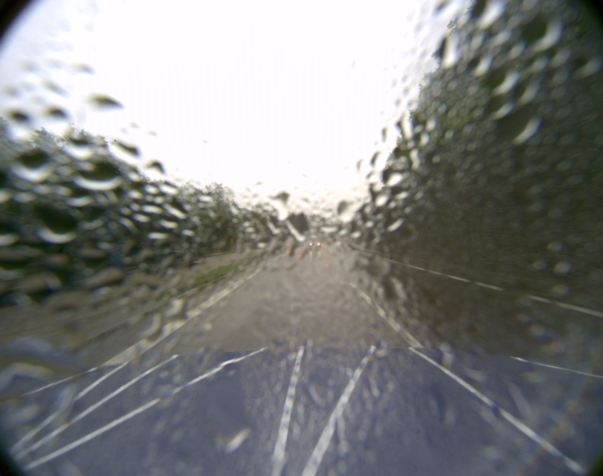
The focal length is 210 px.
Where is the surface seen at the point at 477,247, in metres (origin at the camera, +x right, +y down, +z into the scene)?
(7.46, 0.30, 9.05)

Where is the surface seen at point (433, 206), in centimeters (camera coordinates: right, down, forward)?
(832, -217, 1342)

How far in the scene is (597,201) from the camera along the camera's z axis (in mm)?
5542

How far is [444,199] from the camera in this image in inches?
490

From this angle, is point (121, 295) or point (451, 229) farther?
point (451, 229)

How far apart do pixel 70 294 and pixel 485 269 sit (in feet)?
50.8

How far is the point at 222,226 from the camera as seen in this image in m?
36.5

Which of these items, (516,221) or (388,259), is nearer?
(516,221)

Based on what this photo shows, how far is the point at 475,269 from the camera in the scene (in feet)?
29.3

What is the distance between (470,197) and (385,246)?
10.6 metres

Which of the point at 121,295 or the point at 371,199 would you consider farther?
the point at 371,199

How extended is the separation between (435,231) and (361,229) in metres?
26.2

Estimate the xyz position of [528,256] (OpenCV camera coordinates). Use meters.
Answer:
(7.35, 0.53, 6.89)

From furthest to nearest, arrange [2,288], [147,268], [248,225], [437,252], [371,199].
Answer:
[248,225]
[371,199]
[437,252]
[147,268]
[2,288]

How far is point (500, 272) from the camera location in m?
7.71

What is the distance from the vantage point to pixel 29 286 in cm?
622

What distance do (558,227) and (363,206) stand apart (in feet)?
130

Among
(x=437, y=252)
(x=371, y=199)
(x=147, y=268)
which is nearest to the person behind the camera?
(x=147, y=268)

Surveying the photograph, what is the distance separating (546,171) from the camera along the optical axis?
23.1 feet

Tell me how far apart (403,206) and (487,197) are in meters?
9.64

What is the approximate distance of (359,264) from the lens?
13155 millimetres

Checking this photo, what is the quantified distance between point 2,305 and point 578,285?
49.0 ft

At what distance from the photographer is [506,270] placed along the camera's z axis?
7574 millimetres
